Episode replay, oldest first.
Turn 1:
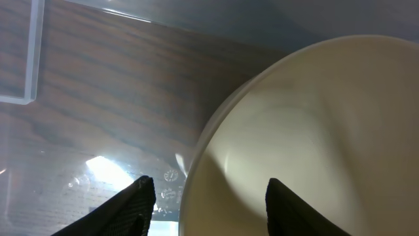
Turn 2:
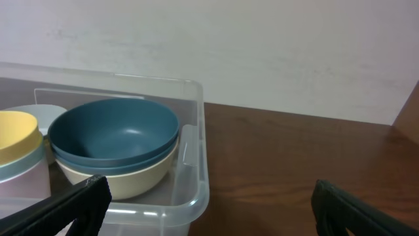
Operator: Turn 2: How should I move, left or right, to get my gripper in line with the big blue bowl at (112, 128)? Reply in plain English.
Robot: For alignment with the big blue bowl at (112, 128), the direction of travel is left.
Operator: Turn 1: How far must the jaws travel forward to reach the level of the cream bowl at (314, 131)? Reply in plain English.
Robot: Counting only the direction the gripper points, the cream bowl at (314, 131) is ahead of the jaw tips by 81 millimeters.
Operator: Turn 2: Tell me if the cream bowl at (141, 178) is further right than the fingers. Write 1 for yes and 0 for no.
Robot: 0
